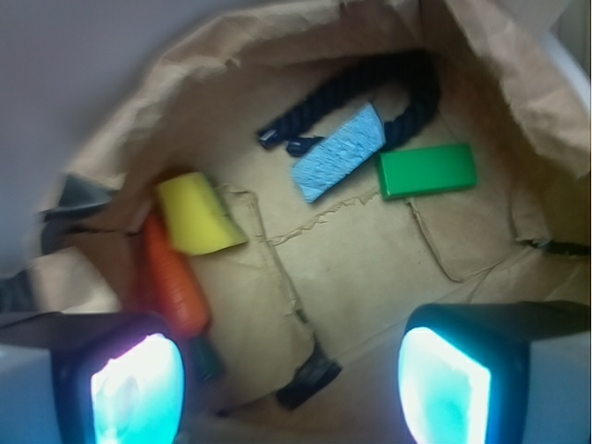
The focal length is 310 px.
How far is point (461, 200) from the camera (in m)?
0.205
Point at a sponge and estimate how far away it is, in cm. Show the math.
Position in the image: (202, 228)
Opposite edges: (188, 173), (212, 252)
Apparent size = sqrt((212 - 188)^2 + (252 - 173)^2) = 83 px
Real size: about 5.4 cm
Depth = focal length * real size / apparent size = 310 * 5.4 / 83 = 20.2 cm
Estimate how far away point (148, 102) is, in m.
0.143
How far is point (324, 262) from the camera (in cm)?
21.9
